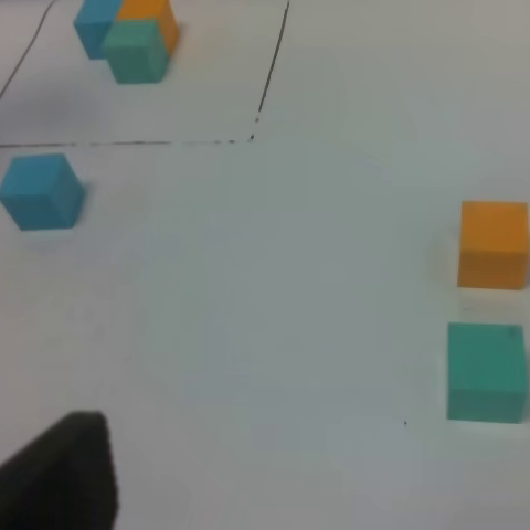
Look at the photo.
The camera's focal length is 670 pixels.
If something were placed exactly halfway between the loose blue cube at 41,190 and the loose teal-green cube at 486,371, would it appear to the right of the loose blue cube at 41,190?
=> yes
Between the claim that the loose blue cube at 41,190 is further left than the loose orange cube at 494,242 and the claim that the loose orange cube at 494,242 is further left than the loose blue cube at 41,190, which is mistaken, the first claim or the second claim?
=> the second claim
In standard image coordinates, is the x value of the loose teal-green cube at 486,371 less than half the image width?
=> no
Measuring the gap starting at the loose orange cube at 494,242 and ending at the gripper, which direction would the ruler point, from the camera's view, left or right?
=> left
